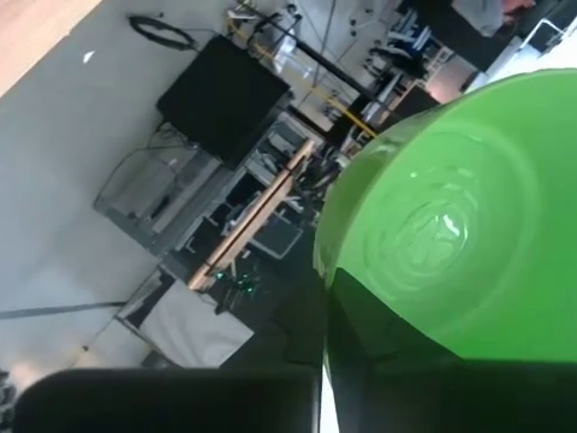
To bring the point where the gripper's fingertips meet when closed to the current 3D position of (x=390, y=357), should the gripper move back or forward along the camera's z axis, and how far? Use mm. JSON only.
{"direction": "back", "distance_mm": 48}

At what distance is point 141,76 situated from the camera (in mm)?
2009

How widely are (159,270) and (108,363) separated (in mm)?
1584

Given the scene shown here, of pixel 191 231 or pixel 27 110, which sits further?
pixel 191 231

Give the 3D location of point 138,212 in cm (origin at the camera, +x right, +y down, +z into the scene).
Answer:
(-104.5, -2.8, 270.3)

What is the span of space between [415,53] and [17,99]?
4.483 m

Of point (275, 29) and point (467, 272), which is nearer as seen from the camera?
point (467, 272)

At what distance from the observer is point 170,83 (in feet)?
7.491

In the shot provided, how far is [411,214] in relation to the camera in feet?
0.485

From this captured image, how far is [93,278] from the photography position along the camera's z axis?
10.649 feet

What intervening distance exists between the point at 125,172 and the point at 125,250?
3.795 ft

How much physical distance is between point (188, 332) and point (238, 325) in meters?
0.643

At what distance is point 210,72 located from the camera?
7.520ft

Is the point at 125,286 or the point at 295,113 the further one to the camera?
the point at 125,286

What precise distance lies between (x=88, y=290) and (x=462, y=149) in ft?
12.177

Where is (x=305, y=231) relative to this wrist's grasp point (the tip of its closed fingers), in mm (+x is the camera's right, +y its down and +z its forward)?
(145, 116, 3377)

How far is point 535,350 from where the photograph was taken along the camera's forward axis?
151 mm

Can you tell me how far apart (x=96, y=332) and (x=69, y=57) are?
362.7 centimetres

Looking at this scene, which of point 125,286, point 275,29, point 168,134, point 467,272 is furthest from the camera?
point 125,286

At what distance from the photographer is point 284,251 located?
345.3 centimetres

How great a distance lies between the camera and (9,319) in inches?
99.50

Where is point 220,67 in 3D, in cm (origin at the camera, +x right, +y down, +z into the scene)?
(-40.0, -87.3, 228.9)

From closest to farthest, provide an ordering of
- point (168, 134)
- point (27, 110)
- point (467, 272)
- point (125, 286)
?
point (467, 272) → point (27, 110) → point (168, 134) → point (125, 286)

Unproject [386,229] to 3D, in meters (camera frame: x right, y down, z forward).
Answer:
(0.036, 0.005, 0.145)

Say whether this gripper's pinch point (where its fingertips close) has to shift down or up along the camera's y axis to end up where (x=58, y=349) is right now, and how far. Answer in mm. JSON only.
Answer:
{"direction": "down", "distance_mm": 1245}

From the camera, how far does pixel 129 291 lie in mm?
4357

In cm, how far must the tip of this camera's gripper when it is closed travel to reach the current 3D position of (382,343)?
4.4
